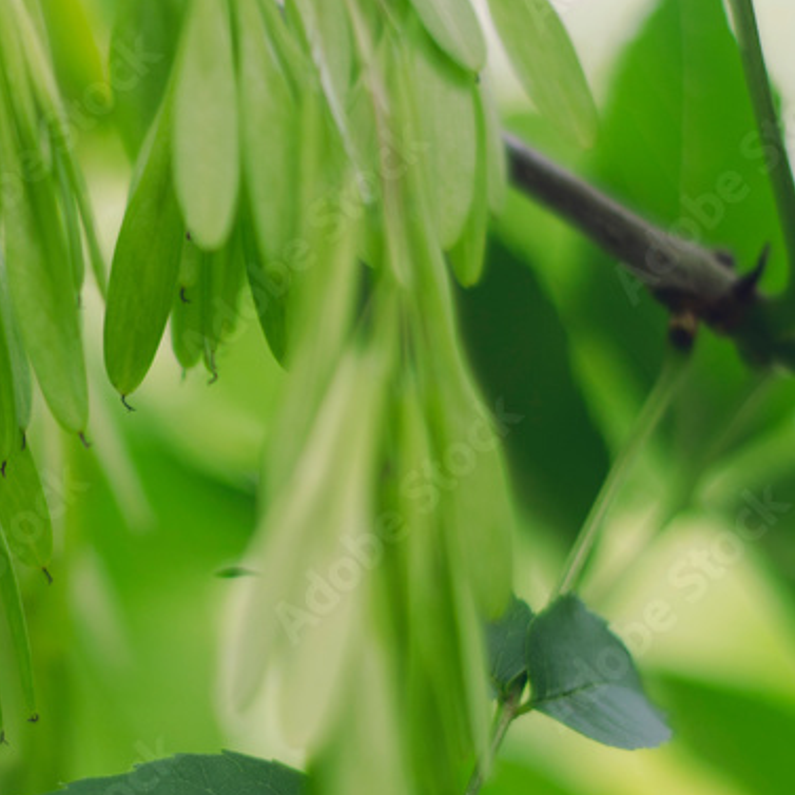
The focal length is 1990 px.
Please estimate the real-world length of the hanging seed pod seen at (313, 557), taking its longest visible dimension. [millimetres] Digits only. 34
How far into the scene is the hanging seed pod seen at (313, 557), counting from the camera? [millimetres] Digits only. 173
